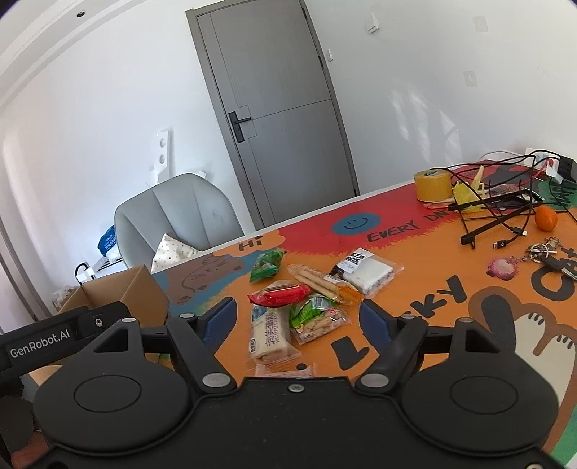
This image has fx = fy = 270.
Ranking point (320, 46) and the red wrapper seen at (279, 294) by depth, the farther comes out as point (320, 46).
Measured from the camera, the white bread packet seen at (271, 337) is 10.0 in away.
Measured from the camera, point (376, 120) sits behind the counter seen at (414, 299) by 42.5 in.
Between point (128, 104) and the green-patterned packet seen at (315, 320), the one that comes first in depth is the green-patterned packet seen at (315, 320).
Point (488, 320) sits 8.4 in from the camera.
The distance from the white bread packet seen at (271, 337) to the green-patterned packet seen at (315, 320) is 2.0 in.
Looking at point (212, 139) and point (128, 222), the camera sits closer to point (128, 222).
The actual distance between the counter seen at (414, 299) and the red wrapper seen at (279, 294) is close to 6.0 in.
